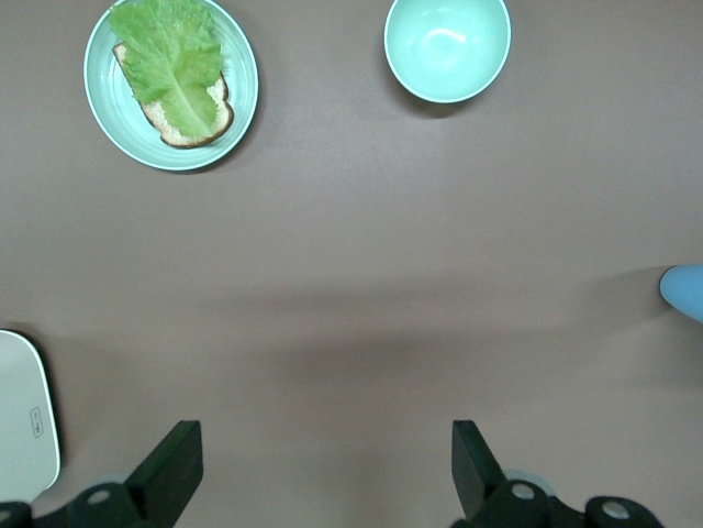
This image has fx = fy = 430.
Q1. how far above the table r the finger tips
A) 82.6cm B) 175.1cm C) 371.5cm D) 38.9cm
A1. D) 38.9cm

